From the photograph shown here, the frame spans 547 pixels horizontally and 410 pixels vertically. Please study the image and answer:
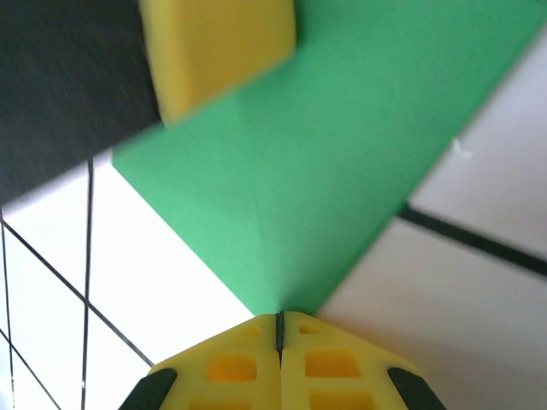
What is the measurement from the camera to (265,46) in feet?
0.216

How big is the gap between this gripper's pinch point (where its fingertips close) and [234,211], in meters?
0.037

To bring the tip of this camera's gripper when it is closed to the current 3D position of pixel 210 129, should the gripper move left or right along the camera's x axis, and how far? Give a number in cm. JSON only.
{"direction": "left", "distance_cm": 2.0}

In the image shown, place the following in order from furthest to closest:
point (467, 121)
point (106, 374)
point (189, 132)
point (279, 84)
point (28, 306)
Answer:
point (28, 306)
point (106, 374)
point (189, 132)
point (279, 84)
point (467, 121)

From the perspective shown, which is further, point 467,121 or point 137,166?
point 137,166

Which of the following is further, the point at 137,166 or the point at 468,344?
the point at 137,166

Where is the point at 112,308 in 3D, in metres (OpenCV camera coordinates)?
(-0.073, 0.045, 0.152)

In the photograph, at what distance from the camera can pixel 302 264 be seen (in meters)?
0.089

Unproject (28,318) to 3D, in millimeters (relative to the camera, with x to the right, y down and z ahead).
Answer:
(-158, 71, 216)

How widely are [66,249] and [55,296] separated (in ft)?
0.123

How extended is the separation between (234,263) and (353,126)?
2.12 inches

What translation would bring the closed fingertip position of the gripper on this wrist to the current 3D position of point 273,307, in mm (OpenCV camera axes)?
(-2, -6, 5)

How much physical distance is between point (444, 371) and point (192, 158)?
0.087m

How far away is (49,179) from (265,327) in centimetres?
5.5

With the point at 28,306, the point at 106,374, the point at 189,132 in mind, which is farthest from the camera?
the point at 28,306

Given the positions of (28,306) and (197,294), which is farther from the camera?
(28,306)

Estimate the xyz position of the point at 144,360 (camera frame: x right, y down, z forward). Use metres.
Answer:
(-0.055, 0.065, 0.144)

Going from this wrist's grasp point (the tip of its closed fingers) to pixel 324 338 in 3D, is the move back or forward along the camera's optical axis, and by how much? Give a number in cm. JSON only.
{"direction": "back", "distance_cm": 1.9}

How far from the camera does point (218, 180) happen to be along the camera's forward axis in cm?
10.0

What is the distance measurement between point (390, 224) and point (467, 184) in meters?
0.017

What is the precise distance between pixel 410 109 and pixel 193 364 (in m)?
0.066

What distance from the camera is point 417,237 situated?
7.1 cm

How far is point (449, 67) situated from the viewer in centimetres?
6.2

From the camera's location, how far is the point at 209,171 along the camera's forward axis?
0.102 metres

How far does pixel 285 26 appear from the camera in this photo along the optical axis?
0.070 metres

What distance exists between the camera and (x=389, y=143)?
7.1 cm

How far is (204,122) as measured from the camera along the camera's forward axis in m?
0.099
